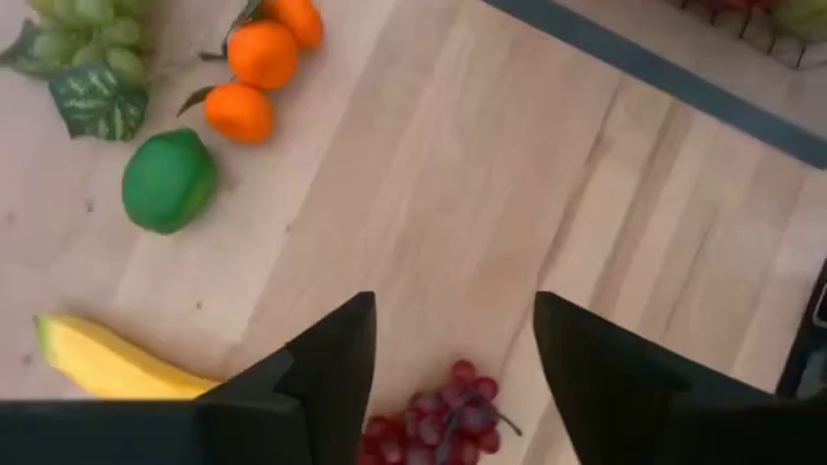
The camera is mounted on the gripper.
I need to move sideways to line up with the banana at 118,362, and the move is 20.2 cm left.
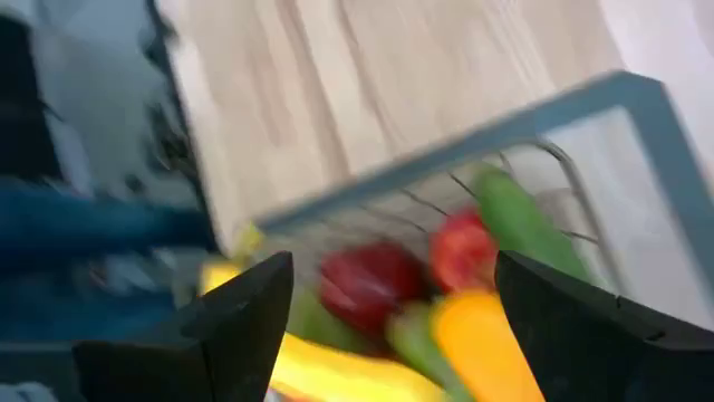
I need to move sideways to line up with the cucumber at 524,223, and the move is 7.9 cm right.
